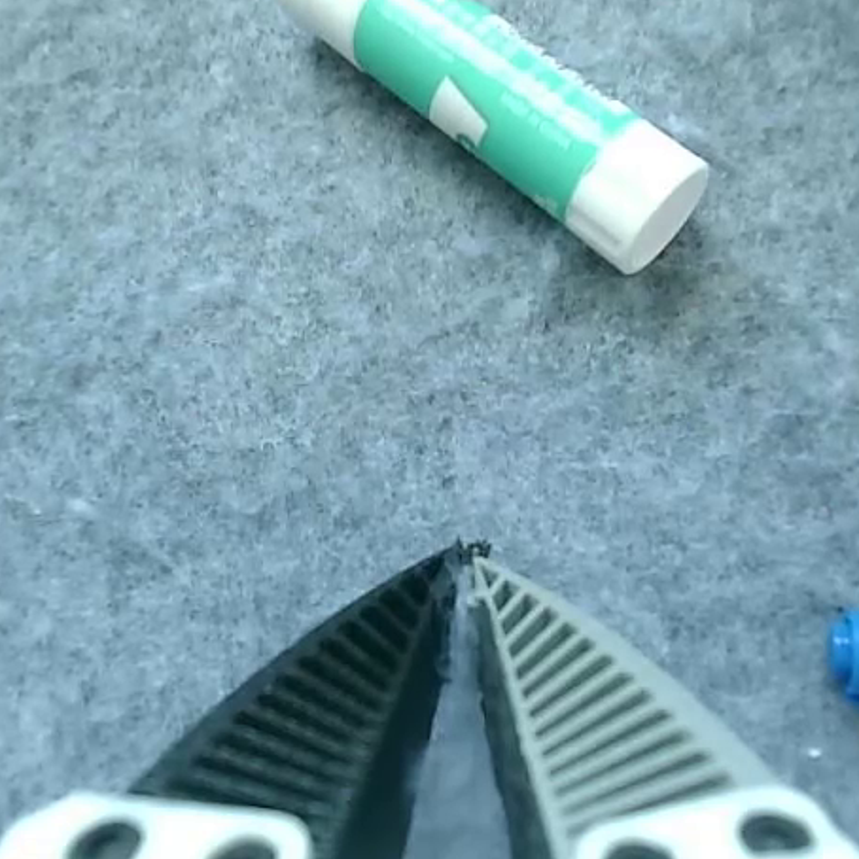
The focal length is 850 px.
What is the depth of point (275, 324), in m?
0.153
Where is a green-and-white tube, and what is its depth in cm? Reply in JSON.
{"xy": [623, 186], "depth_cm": 12.5}
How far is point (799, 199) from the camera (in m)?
0.135
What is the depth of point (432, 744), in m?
0.139
